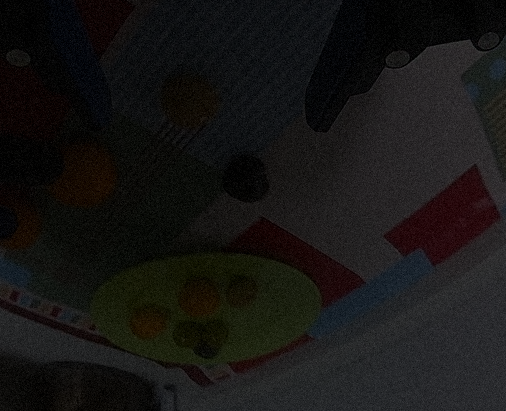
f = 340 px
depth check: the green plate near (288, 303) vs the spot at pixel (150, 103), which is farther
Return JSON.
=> {"result": "green plate near (288, 303)"}
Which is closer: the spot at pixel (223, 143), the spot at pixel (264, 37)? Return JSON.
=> {"result": "spot at pixel (264, 37)"}
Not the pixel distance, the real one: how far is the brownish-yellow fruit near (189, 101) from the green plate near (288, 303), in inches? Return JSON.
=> {"result_in": 9}
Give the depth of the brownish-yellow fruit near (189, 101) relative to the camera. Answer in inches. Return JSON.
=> {"result_in": 6}
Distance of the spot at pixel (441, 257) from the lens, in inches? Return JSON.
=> {"result_in": 12}
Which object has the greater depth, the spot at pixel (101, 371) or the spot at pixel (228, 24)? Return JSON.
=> {"result": "spot at pixel (101, 371)"}
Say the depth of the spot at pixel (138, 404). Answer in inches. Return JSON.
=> {"result_in": 17}
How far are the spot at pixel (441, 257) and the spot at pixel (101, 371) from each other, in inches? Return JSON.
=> {"result_in": 18}
